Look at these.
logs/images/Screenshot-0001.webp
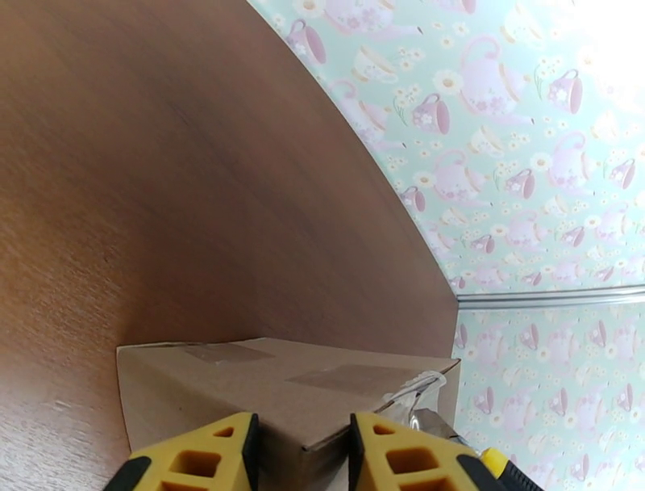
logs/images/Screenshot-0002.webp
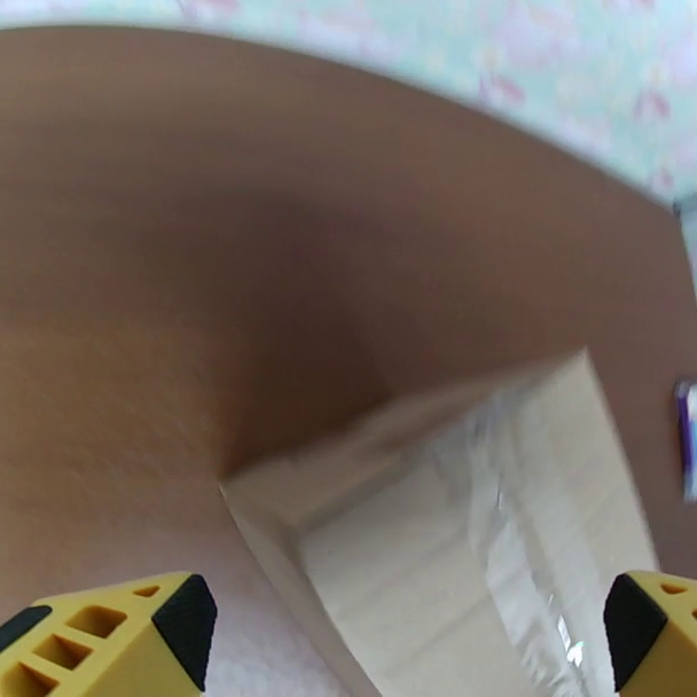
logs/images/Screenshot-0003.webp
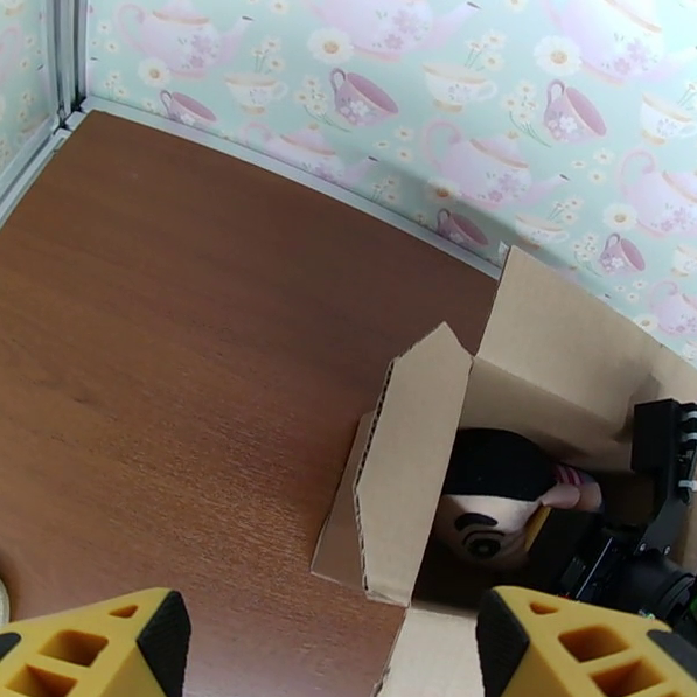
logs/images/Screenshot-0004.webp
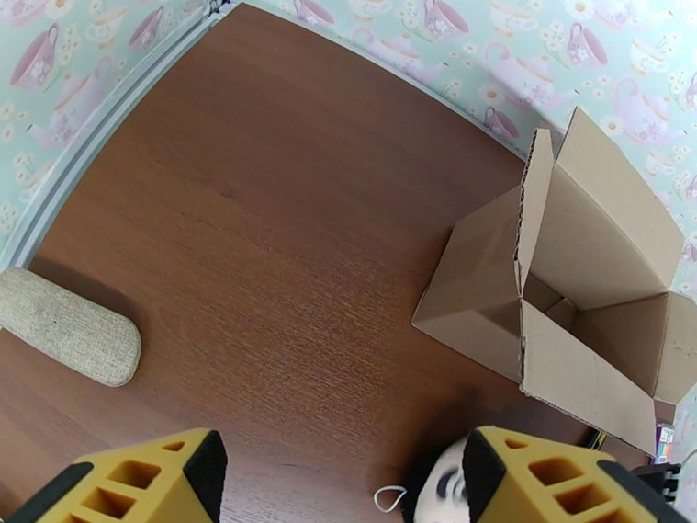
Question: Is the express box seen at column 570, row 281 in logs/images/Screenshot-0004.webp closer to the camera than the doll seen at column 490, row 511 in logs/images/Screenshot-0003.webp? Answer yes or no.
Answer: no

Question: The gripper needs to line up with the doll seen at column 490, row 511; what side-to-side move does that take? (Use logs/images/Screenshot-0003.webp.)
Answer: 98 millimetres right

